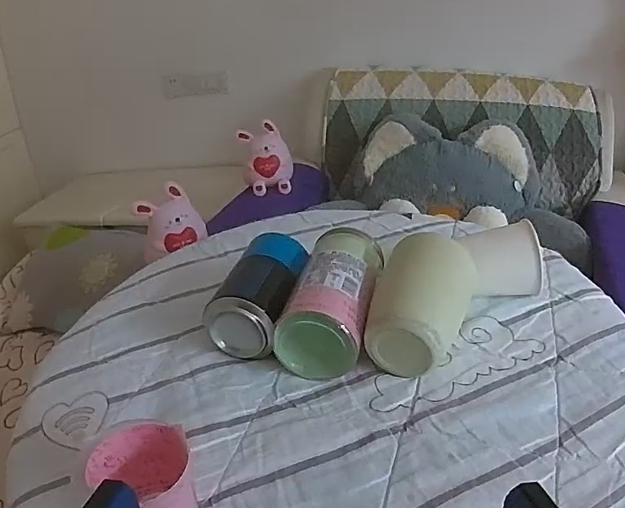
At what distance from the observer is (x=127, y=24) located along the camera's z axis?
1519mm

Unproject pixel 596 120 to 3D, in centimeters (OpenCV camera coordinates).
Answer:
(64.7, -34.0, 101.4)

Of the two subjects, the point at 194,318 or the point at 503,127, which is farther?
the point at 503,127

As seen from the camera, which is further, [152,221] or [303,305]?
[152,221]

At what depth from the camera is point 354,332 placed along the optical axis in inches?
14.23

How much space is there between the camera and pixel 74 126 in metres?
1.80

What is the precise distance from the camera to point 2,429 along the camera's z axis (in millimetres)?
939

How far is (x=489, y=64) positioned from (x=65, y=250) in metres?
1.24

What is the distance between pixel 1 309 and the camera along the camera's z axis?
138.2 cm

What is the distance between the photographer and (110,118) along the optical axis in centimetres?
173.0

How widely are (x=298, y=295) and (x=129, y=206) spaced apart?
4.121 feet

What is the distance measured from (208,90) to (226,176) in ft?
0.96

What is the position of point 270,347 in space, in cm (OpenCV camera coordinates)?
(-3.4, 7.5, 39.9)

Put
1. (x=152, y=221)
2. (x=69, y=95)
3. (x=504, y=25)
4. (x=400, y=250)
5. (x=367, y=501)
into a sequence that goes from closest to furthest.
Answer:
(x=367, y=501), (x=400, y=250), (x=152, y=221), (x=504, y=25), (x=69, y=95)

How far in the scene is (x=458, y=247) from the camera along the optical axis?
0.41m

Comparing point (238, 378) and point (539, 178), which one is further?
point (539, 178)

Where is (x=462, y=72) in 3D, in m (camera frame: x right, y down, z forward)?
(0.367, -0.471, 1.180)

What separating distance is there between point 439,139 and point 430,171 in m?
0.09

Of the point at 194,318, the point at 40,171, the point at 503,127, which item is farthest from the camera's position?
the point at 40,171

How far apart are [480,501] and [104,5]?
1.81m

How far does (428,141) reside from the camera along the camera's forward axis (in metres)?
1.05

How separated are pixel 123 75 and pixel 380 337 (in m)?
1.61

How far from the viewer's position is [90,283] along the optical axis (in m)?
1.20
